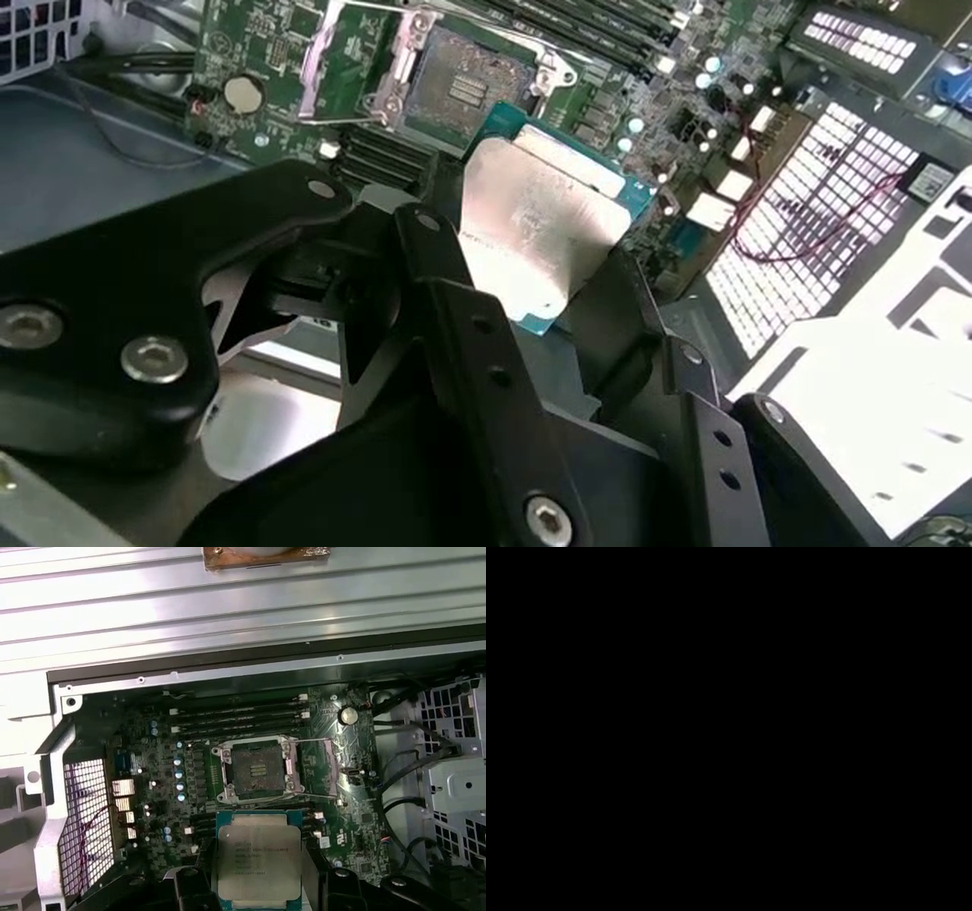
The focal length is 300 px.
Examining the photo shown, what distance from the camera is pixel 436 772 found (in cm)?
27.5

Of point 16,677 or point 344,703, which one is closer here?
point 16,677

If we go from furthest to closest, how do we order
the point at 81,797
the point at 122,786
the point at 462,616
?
the point at 462,616, the point at 122,786, the point at 81,797

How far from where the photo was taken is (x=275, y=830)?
15.4 centimetres

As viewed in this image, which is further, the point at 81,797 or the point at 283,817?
the point at 81,797

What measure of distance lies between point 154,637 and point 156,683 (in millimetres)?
198

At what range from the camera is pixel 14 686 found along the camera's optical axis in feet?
0.668

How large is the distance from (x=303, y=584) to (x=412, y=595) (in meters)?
0.138

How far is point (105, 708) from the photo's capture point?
0.271 m

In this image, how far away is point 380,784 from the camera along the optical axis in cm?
34.6

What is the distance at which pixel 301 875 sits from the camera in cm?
15.1

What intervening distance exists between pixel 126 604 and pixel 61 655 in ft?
0.341

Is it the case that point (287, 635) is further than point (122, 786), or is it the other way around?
point (287, 635)

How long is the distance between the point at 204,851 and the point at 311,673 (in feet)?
0.515

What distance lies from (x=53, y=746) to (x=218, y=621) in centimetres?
24.4

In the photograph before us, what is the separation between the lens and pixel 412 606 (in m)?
0.375

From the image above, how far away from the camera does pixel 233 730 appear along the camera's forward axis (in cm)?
35.3

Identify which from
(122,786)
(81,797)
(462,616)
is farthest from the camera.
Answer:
(462,616)

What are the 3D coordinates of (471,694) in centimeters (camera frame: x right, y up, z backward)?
(21.9, 3.8, -28.3)

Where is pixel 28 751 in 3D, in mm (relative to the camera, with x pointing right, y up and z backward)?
(-149, -13, -207)

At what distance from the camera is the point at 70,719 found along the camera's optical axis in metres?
0.215

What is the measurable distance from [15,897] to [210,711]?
1.042ft

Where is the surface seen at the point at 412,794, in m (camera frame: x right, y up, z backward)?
(0.212, -0.076, -0.370)
